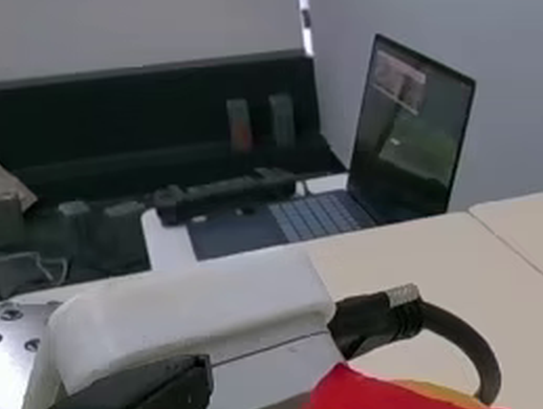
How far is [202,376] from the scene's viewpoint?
96 millimetres

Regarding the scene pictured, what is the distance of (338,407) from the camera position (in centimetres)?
9.8

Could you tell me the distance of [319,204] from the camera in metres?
1.08

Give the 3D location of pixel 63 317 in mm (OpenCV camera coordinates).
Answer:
(-30, 17, 129)

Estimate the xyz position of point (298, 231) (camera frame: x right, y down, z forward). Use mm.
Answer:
(36, 34, 1019)

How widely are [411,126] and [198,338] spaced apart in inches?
34.48

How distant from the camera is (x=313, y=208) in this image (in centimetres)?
107.6

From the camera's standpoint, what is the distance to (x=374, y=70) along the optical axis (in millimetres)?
1057

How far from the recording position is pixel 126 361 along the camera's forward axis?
120 mm

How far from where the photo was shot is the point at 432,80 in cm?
93.4

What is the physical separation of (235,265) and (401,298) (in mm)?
52

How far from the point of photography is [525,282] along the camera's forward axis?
1.873 feet

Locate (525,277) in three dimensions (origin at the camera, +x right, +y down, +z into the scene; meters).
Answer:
(0.182, 0.052, 0.578)

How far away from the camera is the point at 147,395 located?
86 mm
